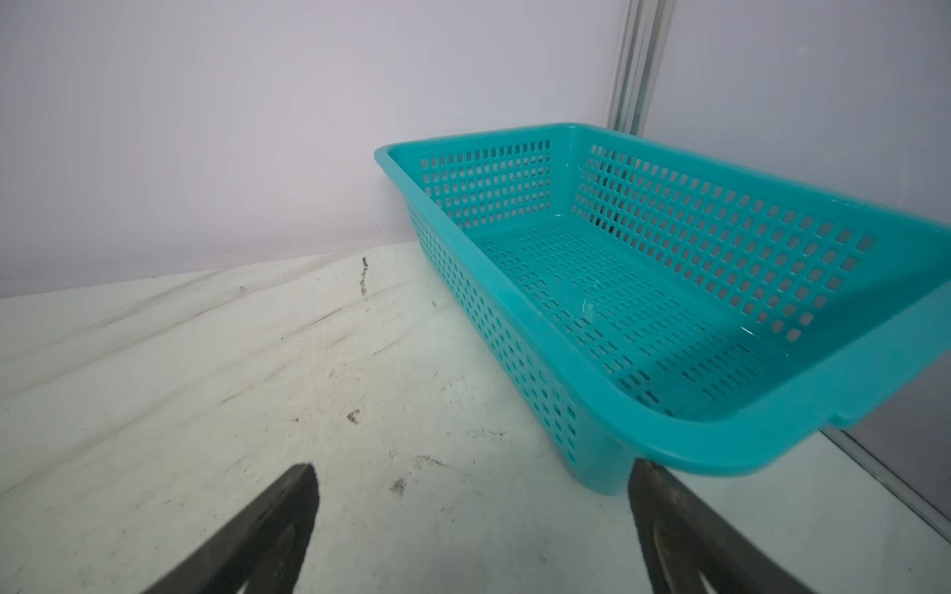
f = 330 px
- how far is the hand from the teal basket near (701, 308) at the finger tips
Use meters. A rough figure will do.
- Roughly 0.29 m
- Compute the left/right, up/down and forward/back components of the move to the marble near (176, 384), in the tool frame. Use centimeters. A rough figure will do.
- Left: 22 cm, down: 8 cm and forward: 13 cm
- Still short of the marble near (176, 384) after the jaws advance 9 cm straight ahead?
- Yes
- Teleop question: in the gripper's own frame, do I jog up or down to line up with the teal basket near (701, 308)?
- Down
